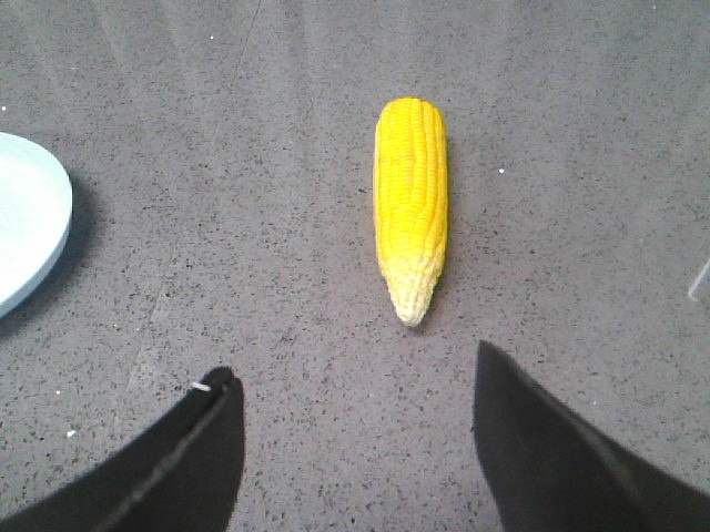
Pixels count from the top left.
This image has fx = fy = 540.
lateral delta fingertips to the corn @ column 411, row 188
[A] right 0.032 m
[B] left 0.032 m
A
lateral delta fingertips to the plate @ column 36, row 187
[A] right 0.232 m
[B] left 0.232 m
B
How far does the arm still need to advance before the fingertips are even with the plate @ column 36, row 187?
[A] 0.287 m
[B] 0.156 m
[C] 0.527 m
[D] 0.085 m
A
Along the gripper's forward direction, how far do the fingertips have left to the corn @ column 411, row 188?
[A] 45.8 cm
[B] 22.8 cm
B
